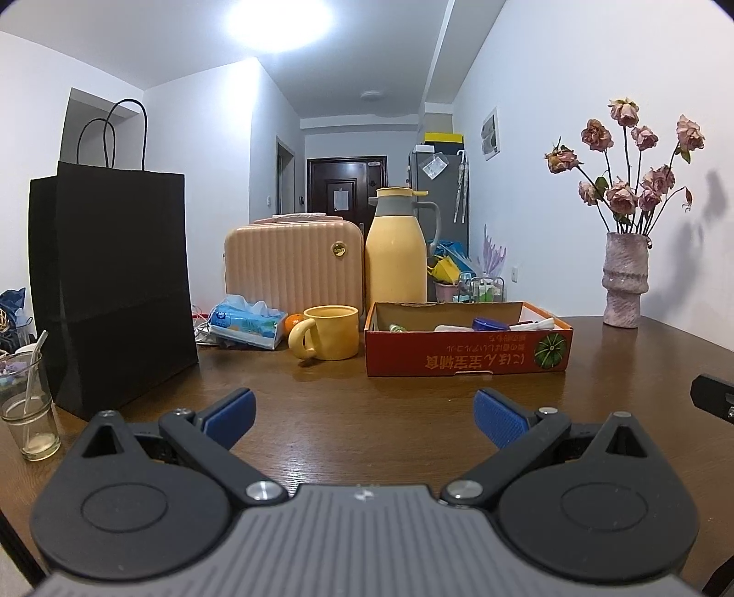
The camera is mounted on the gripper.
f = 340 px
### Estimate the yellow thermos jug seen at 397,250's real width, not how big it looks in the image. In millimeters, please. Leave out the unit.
135

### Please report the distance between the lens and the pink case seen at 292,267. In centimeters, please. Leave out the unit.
70.5

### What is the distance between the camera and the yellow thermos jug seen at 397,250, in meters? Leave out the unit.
0.705

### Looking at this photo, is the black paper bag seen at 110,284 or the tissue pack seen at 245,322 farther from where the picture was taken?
tissue pack

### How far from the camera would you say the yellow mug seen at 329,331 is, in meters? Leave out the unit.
0.559

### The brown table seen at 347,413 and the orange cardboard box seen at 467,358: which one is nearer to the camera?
brown table

